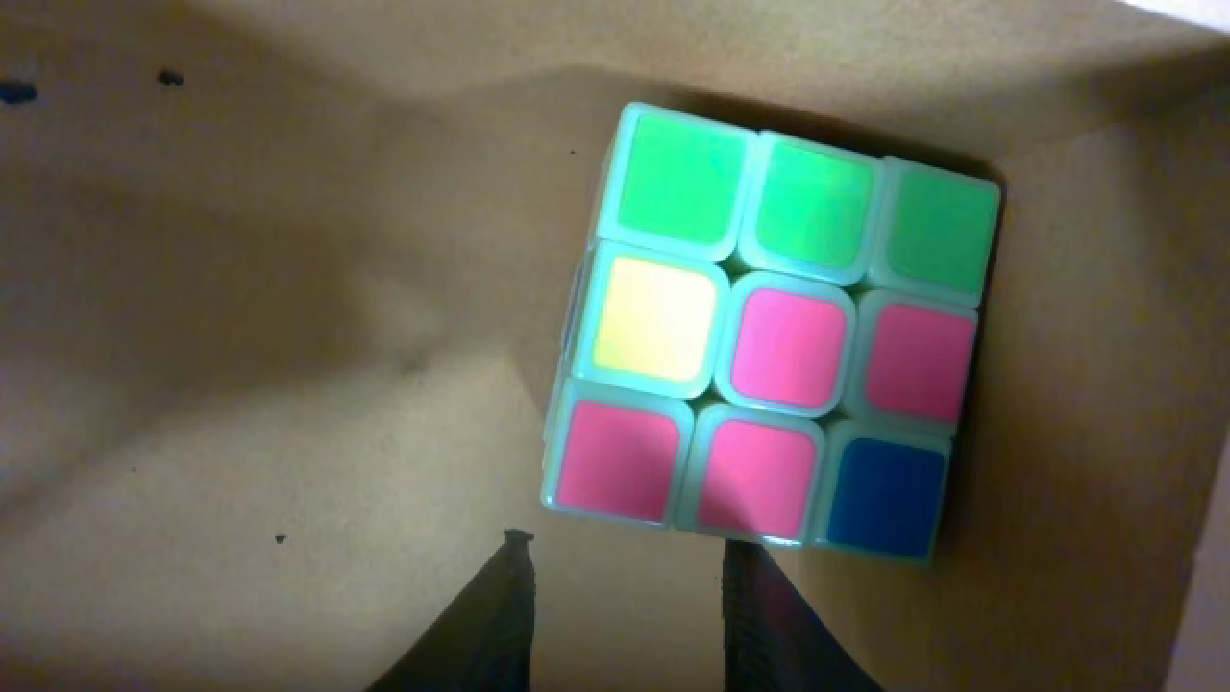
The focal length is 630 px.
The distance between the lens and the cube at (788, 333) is 3 in.
